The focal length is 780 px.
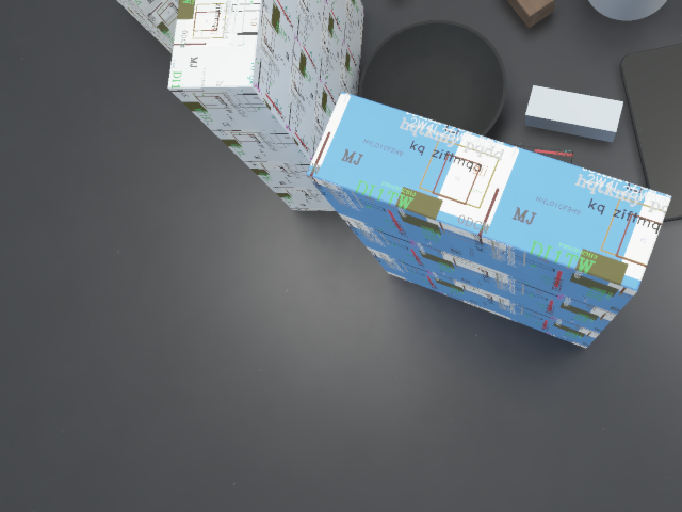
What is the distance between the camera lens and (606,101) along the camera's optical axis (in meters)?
0.684

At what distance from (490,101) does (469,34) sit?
0.066m

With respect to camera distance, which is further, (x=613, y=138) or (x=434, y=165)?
(x=613, y=138)

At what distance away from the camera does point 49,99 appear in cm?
84.1

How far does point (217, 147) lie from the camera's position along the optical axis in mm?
786

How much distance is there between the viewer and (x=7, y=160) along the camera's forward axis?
0.836m

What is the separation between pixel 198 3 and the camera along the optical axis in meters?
0.491

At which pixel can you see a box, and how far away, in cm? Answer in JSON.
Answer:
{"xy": [488, 219], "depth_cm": 41.0}

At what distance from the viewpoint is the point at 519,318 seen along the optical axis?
25.75 inches

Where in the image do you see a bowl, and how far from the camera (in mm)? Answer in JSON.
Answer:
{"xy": [438, 75], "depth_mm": 746}

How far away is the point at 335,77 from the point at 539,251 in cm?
33.0

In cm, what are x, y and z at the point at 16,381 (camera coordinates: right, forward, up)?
(-32.2, 77.9, -12.4)

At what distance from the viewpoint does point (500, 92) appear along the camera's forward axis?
0.704 metres

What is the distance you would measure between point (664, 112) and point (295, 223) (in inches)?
13.82

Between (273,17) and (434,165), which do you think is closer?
(434,165)

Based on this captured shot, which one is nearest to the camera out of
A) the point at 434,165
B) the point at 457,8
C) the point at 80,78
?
the point at 434,165

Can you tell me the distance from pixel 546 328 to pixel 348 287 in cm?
18.5

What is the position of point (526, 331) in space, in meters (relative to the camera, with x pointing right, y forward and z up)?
(0.164, 0.682, -0.066)

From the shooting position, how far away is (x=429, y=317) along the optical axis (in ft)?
2.307
